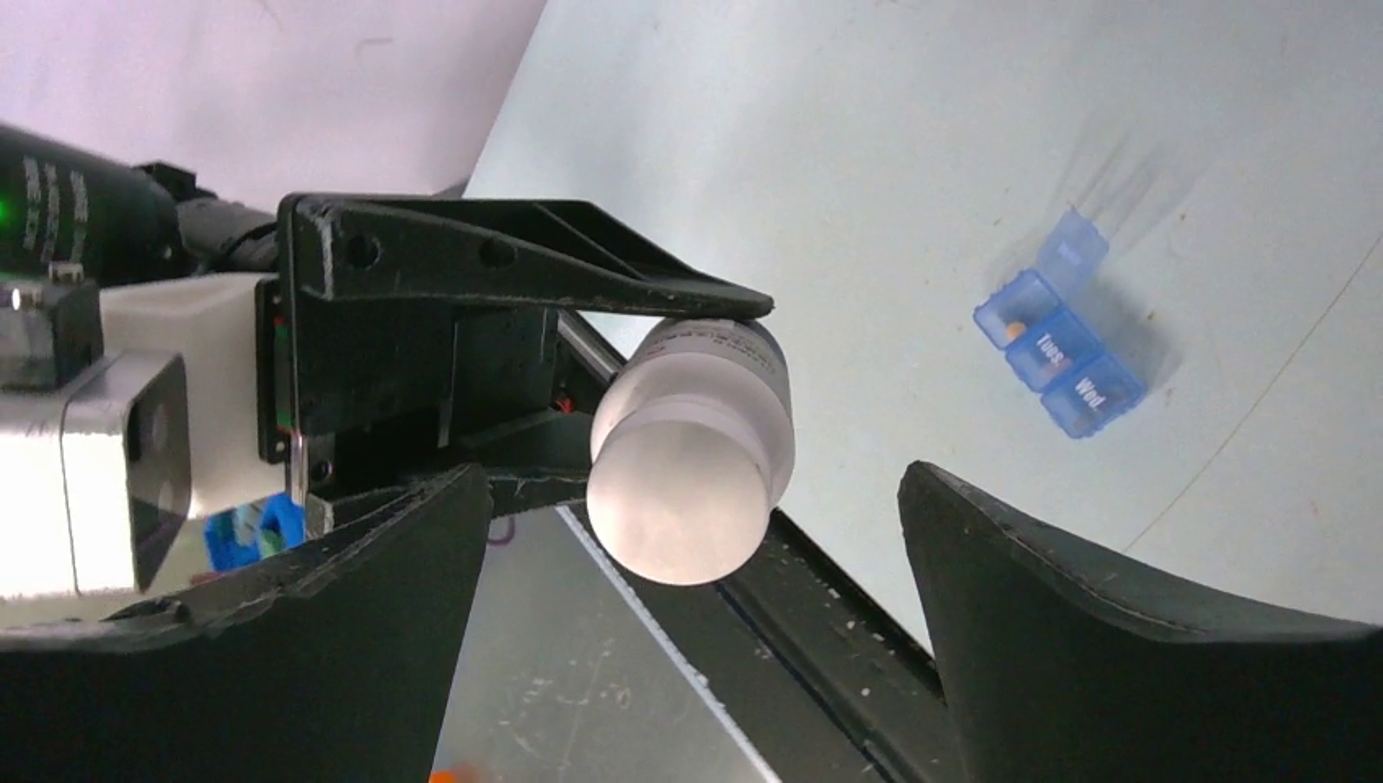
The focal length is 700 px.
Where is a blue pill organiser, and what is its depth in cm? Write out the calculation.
Position in the image: (1064, 362)
Endpoints: (1028, 268), (1139, 401)
Size in pixels = sqrt((1139 - 1028)**2 + (401 - 268)**2) = 173 px
Actual size ~ 8.4 cm
Depth = focal length * actual size / size in pixels = 700 * 8.4 / 173 = 34.0 cm
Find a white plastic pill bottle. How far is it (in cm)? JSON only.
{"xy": [693, 447], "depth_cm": 14.5}
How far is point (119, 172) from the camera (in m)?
0.199
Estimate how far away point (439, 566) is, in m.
0.118
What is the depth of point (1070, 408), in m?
0.339
